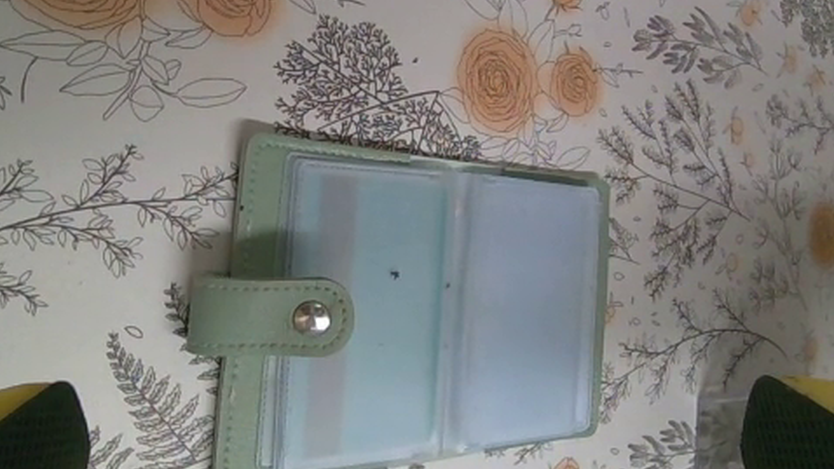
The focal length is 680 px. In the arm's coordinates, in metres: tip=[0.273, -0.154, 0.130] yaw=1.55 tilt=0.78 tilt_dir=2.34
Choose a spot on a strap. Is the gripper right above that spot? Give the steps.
Strap: pixel (241, 318)
Where the gripper would land: (185, 317)
Error right in the image ≈ 0.012 m
Error up in the image ≈ -0.001 m
Image right, in the arm's axes = (cos(yaw), sin(yaw)) = (cos(1.55), sin(1.55)) = (0.021, 1.000)
Image up, in the arm's axes = (-sin(yaw), cos(yaw)) = (-1.000, 0.021)
Move = error right × image right + error up × image up = 0.012 × (0.021, 1.000) + (-0.001) × (-1.000, 0.021) = (0.001, 0.012) m
Target = tip + move = (0.273, -0.154) + (0.001, 0.012) = (0.274, -0.142) m
Distance to move = √(0.001² + 0.012²) = 0.012 m
Lined up (within 0.02 m)? 0.012 < 0.02, so yes
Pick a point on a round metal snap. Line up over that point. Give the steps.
Round metal snap: pixel (311, 318)
Where the gripper would land: (185, 317)
Error right in the image ≈ 0.030 m
Error up in the image ≈ -0.001 m
Image right, in the arm's axes = (cos(yaw), sin(yaw)) = (cos(1.55), sin(1.55)) = (0.021, 1.000)
Image up, in the arm's axes = (-sin(yaw), cos(yaw)) = (-1.000, 0.021)
Move = error right × image right + error up × image up = 0.030 × (0.021, 1.000) + (-0.001) × (-1.000, 0.021) = (0.002, 0.030) m
Target = tip + move = (0.273, -0.154) + (0.002, 0.030) = (0.275, -0.124) m
Distance to move = √(0.002² + 0.030²) = 0.030 m
Lined up before the move (within 0.02 m)? 0.030 ≥ 0.02, so no
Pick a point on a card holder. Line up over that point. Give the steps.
Card holder: pixel (454, 274)
Where the gripper would land: (185, 317)
Error right in the image ≈ 0.093 m
Error up in the image ≈ 0.006 m
Image right, in the arm's axes = (cos(yaw), sin(yaw)) = (cos(1.55), sin(1.55)) = (0.021, 1.000)
Image up, in the arm's axes = (-sin(yaw), cos(yaw)) = (-1.000, 0.021)
Move = error right × image right + error up × image up = 0.093 × (0.021, 1.000) + 0.006 × (-1.000, 0.021) = (-0.004, 0.093) m
Target = tip + move = (0.273, -0.154) + (-0.004, 0.093) = (0.269, -0.061) m
Distance to move = √((-0.004)² + 0.093²) = 0.093 m
Lined up before the move (within 0.02 m)? 0.093 ≥ 0.02, so no
